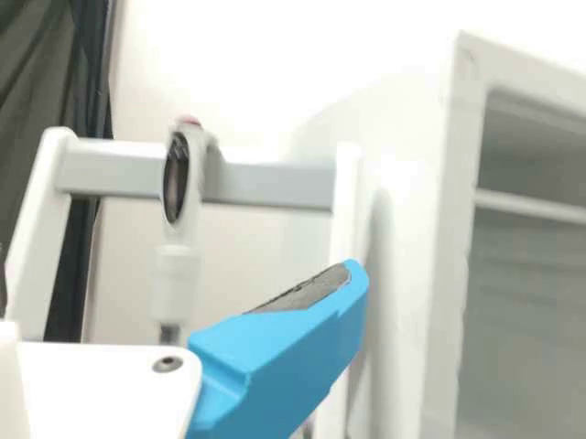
depth from camera for the pipette at pixel (176, 273)
Use millimetres. Tell me briefly.
Answer:
300 mm.
Give me the range from the camera to the spot at pixel (188, 37). Use millimetres. Answer in a sentence.
Answer:
The spot at pixel (188, 37) sits about 1072 mm away.
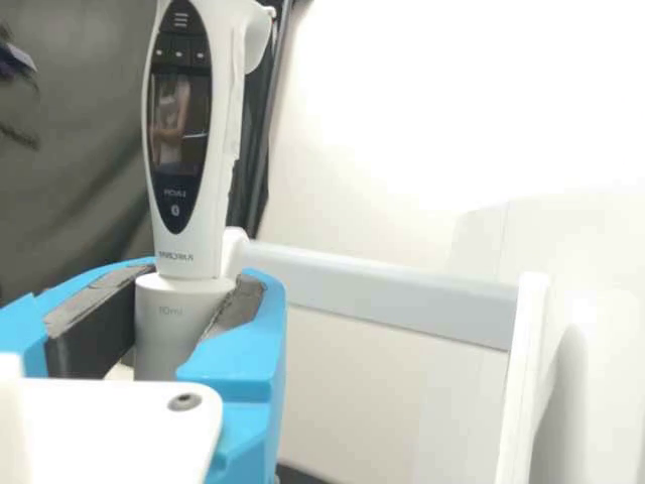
depth from camera for the spot at pixel (318, 23)
Use millimetres. Tell me briefly.
Answer:
1177 mm.
Give me the range from the camera to the spot at pixel (459, 137). Use millimetres. Answer in a sentence.
Answer:
The spot at pixel (459, 137) sits about 992 mm away.
